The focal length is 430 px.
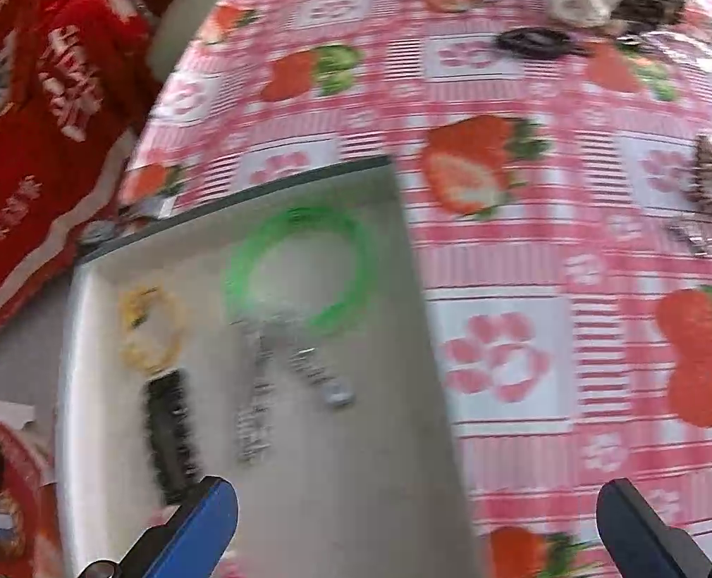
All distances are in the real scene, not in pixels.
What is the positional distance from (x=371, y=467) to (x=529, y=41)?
328 mm

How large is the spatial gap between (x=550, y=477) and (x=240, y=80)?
0.384m

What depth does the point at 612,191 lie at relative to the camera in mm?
223

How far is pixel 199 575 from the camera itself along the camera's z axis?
0.080 meters

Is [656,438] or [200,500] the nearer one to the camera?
[200,500]

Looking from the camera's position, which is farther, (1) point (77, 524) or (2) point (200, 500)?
(1) point (77, 524)

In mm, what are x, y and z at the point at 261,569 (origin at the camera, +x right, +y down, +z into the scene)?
(-49, 128, 169)

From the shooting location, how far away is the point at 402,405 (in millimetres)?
191

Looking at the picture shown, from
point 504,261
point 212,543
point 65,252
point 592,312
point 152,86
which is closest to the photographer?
point 212,543

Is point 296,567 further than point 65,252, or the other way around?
point 65,252

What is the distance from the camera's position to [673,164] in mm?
224

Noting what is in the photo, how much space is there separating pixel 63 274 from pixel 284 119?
110.7 centimetres

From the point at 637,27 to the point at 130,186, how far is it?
46.3 cm

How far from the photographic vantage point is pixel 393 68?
31.1cm

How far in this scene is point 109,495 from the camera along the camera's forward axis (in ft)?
0.674

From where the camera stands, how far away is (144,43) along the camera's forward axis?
703mm

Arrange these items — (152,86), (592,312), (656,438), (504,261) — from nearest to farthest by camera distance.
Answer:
(656,438) → (592,312) → (504,261) → (152,86)

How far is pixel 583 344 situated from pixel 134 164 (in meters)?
0.350

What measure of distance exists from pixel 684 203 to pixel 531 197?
0.102 metres

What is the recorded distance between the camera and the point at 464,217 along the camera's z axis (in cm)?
23.4

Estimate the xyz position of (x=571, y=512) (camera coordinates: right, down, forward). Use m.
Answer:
(0.094, 0.097, 0.155)

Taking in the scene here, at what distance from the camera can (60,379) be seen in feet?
0.695

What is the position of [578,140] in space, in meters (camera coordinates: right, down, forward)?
(0.139, -0.102, 0.245)
